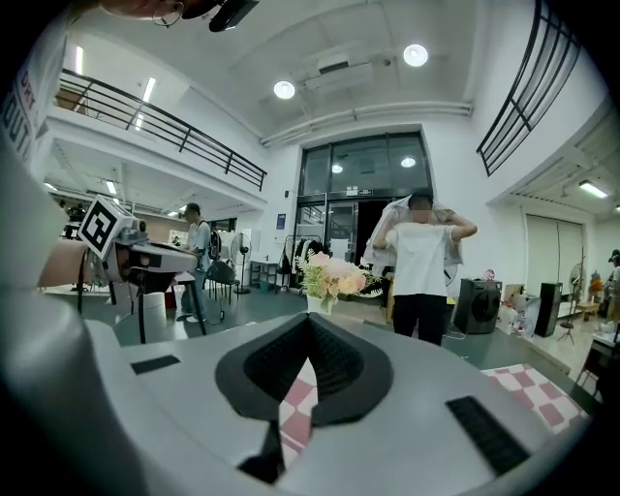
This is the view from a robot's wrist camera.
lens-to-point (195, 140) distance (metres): 2.23
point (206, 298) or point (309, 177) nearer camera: point (206, 298)
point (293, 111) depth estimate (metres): 3.34
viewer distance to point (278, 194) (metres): 3.87
